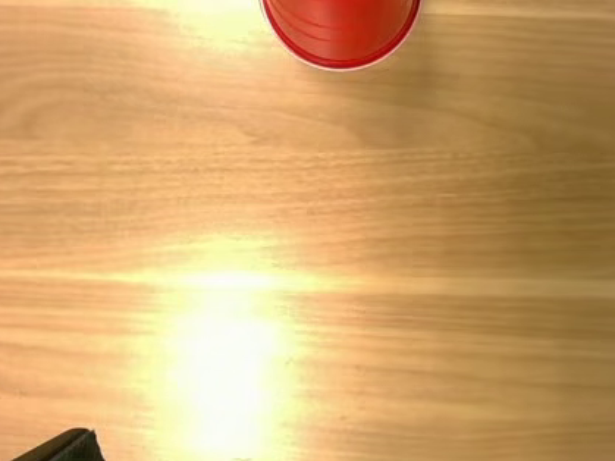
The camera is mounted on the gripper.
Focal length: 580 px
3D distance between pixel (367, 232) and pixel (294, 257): 4.6 cm
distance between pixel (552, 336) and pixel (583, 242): 6.0 cm
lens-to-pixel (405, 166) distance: 34.1 cm
